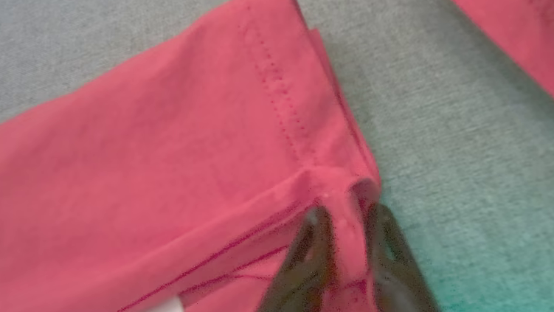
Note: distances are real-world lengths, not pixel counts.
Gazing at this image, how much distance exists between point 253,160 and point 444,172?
0.176 ft

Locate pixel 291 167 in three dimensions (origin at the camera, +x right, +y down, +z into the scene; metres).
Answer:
(0.004, 0.003, 0.102)

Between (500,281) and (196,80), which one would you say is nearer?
(500,281)

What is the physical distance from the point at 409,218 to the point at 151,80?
8.6 cm

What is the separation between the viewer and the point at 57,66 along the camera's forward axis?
17.1 centimetres

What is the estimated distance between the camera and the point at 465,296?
79mm

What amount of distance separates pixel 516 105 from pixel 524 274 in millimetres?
49

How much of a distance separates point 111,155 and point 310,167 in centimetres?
6.1

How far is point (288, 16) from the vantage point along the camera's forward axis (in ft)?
0.366

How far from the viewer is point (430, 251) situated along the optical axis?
8.7 centimetres

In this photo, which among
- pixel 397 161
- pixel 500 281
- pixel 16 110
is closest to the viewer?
pixel 500 281

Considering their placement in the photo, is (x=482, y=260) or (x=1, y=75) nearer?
(x=482, y=260)

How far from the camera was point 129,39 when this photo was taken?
0.537 ft

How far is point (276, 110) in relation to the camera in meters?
0.107

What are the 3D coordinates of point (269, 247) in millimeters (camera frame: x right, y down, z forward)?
(-2, 24, 97)

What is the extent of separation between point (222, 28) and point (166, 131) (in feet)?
0.116

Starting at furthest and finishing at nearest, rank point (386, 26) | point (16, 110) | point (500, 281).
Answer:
point (16, 110)
point (386, 26)
point (500, 281)

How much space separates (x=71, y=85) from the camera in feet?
0.529

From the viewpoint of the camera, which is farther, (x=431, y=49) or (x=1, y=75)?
(x=1, y=75)

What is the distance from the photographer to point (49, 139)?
0.124m

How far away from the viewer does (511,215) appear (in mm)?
84

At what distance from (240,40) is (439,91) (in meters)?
0.062

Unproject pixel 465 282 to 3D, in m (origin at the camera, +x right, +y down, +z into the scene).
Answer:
(0.046, 0.031, 0.081)
